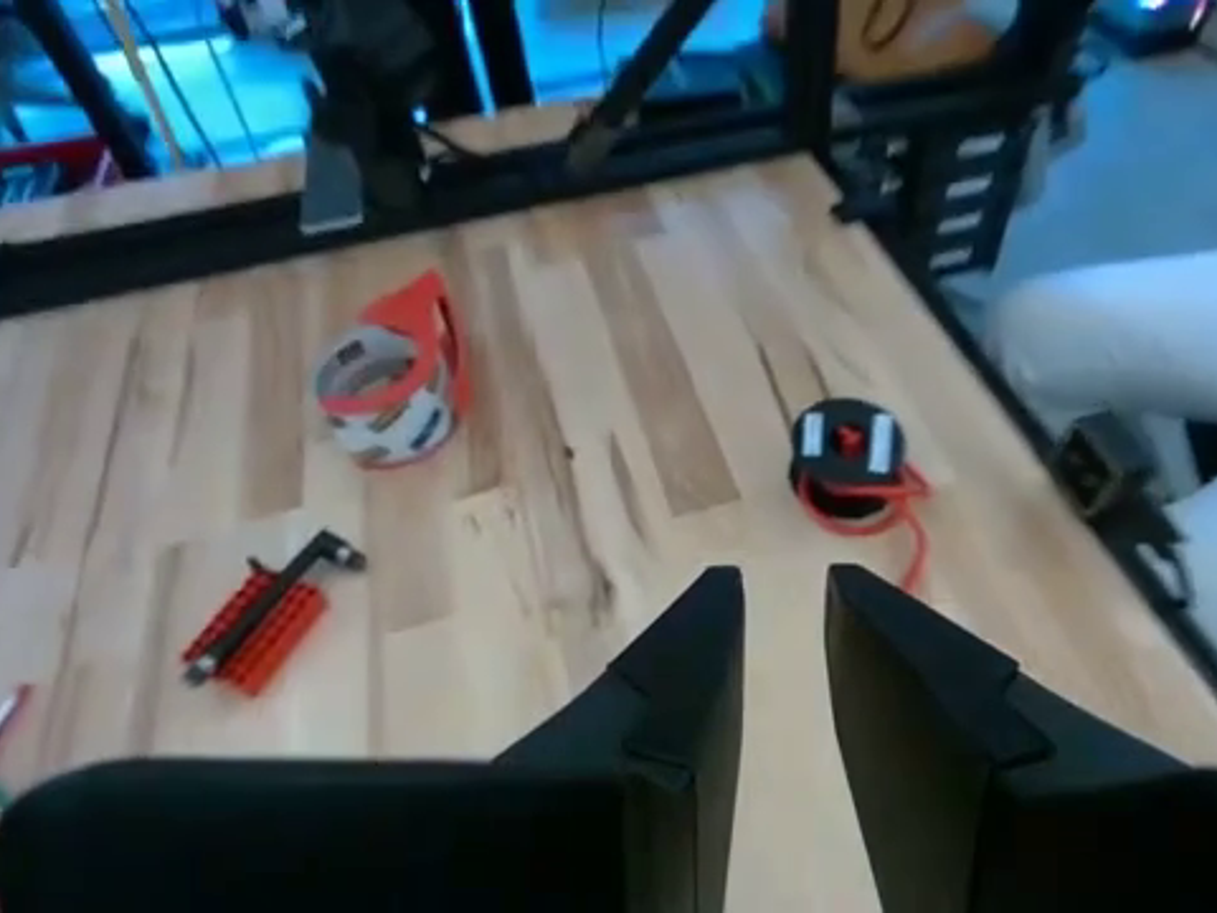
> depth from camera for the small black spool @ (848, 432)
Roughly 19.3 inches.
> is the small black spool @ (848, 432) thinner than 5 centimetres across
Nope.
